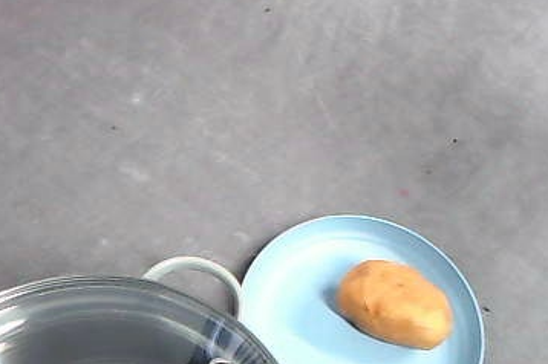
How long is the potato at (386, 299), measured along its longest visible side?
=> A ruler laid along the potato at (386, 299) would read about 3.6in.
Depth estimate for the potato at (386, 299), please.
=> Judging by eye, the potato at (386, 299) is 21.3in from the camera.
The potato at (386, 299) width?
=> Edge to edge, the potato at (386, 299) spans 2.5in.
